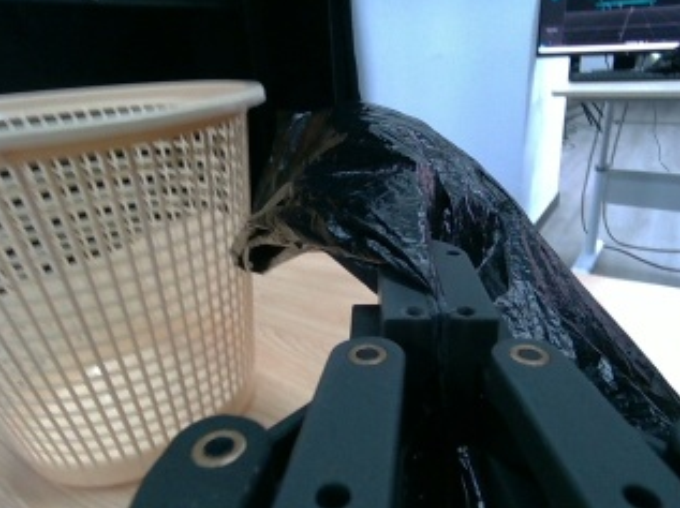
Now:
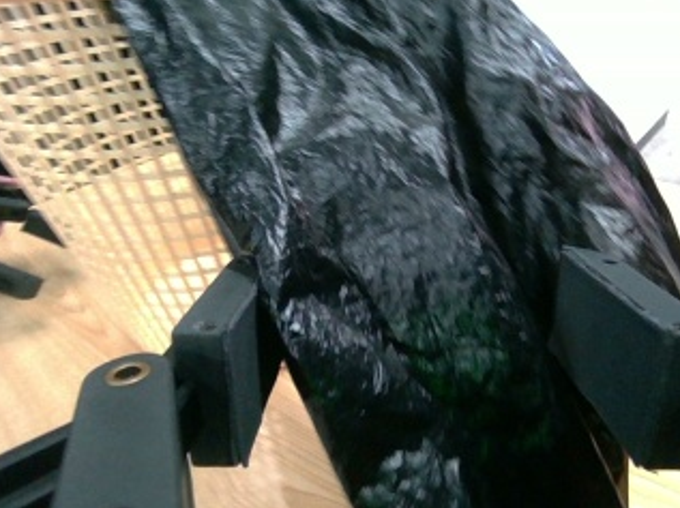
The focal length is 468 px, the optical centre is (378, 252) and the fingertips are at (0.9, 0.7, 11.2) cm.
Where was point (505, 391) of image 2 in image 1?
[251, 449]
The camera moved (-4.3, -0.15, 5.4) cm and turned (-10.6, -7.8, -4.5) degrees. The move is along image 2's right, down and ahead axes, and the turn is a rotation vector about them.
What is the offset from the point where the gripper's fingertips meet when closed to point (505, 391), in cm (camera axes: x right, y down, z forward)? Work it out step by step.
In image 1: (251, 449)
Lens distortion: small
Corrected for the turn = (251, 449) rotated by (10.6, 7.8, 4.5) degrees = (312, 342)
Disparity in x = 312 − 505 = -193 px
Pixels from centre = 312 − 378 = -66 px
Depth = (focal length × move right − pixels from centre × move ahead) / disparity = (468 × (-4.3) − (-66) × 5.4) / (-193) = (-2012.4 − (-356.4)) / (-193) = -1656 / (-193) = 8.6 cm
Right of the camera = (x − centre x) × depth / focal length = (505 − 378) × 8.6 / 468 = 2.3 cm
Down from the camera = (y − centre y) × depth / focal length = (391 − 252) × 8.6 / 468 = 2.6 cm
Offset = (right, down, depth) − fingertips = (2.3, 2.6, 8.6) − (0.9, 0.7, 11.2) = (1.4, 1.9, -2.6) cm
Would closing now pinch that exact spot? maybe
